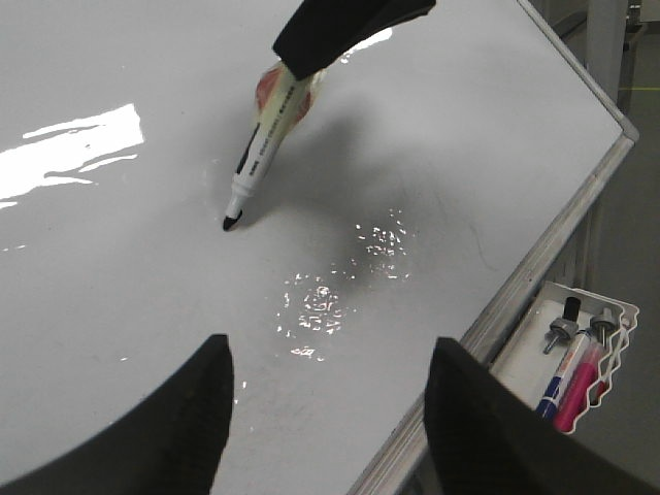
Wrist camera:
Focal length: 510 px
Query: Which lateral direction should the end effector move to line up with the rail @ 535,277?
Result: Right
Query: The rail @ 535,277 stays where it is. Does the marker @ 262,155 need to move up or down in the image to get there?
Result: Down
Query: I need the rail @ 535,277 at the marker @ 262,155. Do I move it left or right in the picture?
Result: Left
